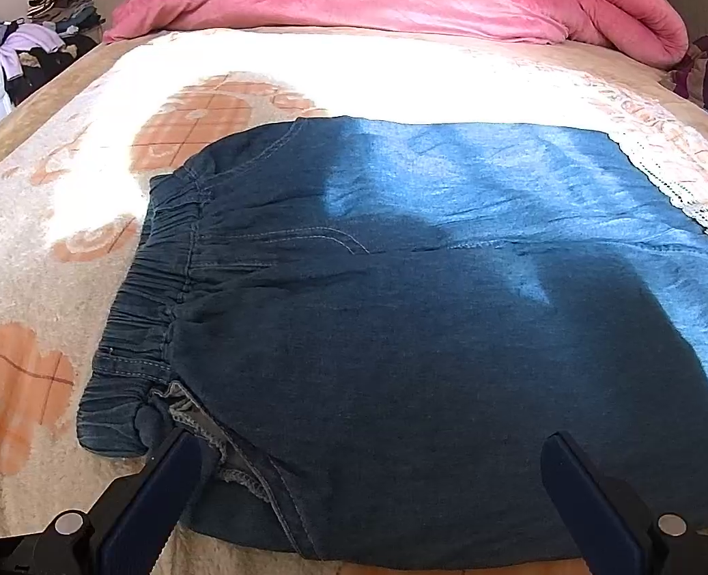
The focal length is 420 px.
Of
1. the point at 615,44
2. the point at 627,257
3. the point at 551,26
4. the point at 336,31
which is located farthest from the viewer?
the point at 615,44

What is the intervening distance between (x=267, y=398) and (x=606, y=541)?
0.436 feet

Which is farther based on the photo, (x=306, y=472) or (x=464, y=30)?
(x=464, y=30)

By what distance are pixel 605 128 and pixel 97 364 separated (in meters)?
0.569

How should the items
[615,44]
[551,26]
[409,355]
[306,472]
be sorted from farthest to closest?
[615,44] > [551,26] > [409,355] > [306,472]

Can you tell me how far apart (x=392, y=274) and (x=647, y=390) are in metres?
0.156

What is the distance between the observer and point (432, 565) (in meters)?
0.133

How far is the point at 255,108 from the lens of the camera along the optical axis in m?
0.400

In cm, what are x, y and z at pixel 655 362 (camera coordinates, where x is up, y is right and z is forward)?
(-4.0, 17.2, 19.2)

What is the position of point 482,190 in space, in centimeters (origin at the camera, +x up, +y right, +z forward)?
(7.3, 9.3, 29.3)

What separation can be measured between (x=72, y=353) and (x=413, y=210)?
223mm

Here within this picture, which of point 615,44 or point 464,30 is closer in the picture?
point 464,30

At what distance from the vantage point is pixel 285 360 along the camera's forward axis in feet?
0.585

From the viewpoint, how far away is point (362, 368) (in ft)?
0.599

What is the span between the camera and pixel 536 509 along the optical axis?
14.4 centimetres

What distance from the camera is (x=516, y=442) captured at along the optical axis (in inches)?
6.46

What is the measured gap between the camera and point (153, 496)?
76 mm

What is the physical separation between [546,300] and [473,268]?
0.153 ft

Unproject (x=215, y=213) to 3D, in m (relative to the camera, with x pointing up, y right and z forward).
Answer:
(0.046, -0.085, 0.246)

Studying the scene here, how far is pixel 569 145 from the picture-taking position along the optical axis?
1.217 ft

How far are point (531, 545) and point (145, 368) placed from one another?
0.587 feet

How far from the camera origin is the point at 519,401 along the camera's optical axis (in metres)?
0.178

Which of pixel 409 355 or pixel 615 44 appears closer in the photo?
pixel 409 355
